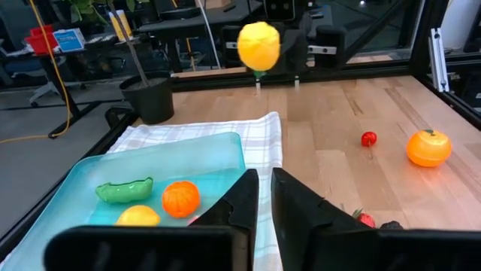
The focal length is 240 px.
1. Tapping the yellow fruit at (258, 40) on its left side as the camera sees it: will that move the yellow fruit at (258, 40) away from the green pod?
yes
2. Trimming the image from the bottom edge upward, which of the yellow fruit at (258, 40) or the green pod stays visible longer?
the yellow fruit
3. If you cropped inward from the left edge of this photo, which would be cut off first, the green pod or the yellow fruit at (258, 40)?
the green pod
